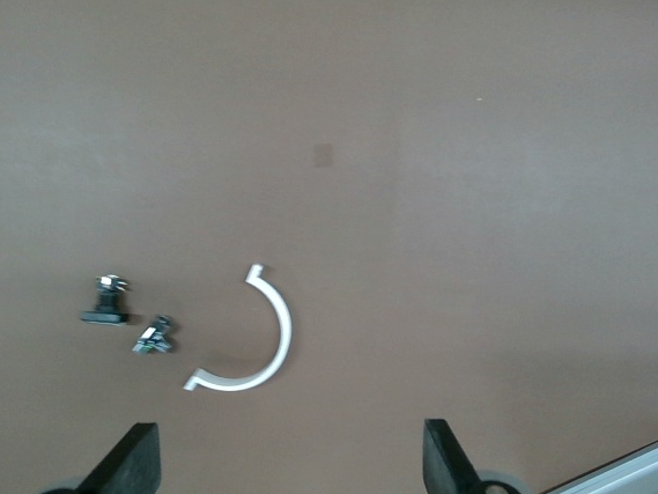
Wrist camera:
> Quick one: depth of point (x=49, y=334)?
23.7 in or so.
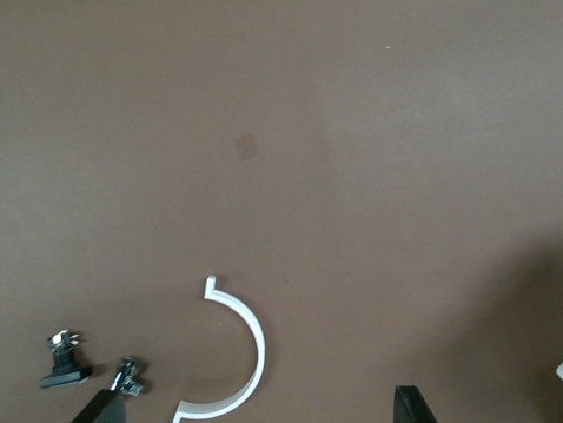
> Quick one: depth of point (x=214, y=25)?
22.1 in or so.
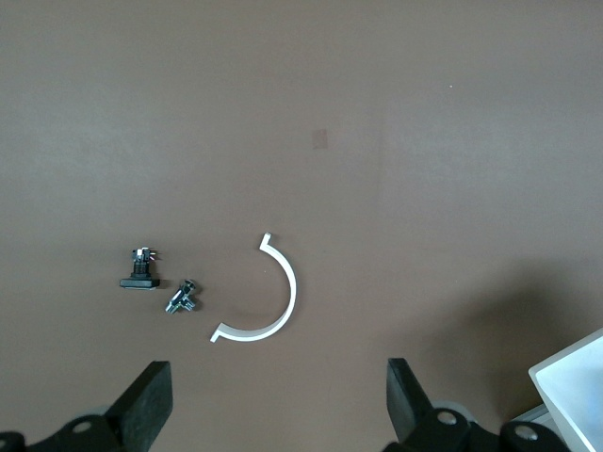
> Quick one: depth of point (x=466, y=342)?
23.6 in or so.
